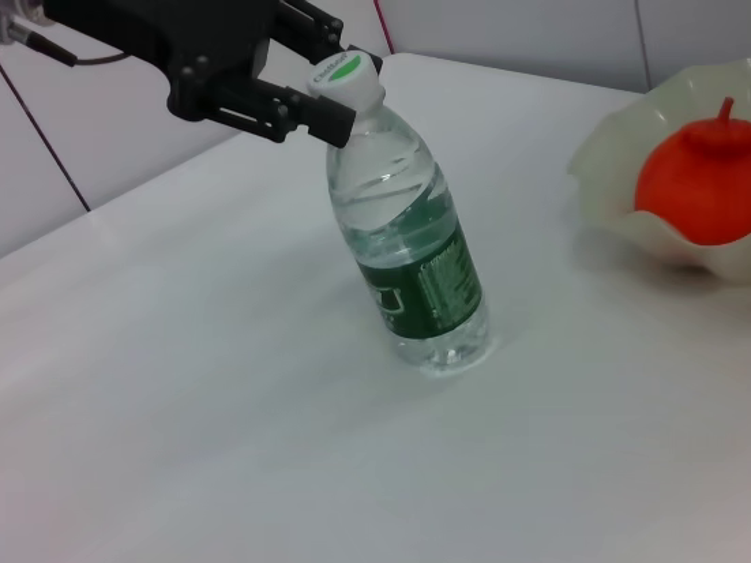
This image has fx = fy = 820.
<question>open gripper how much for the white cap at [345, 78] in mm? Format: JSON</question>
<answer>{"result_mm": 28}</answer>
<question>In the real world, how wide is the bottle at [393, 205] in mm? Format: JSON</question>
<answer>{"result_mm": 60}</answer>
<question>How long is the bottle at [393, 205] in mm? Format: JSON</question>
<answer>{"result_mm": 182}</answer>
